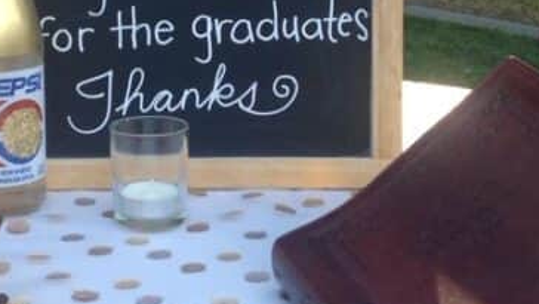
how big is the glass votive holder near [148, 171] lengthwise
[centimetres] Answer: 7.2 cm
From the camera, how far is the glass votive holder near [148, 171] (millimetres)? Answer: 1324 mm
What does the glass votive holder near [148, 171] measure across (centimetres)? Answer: 4.8 cm
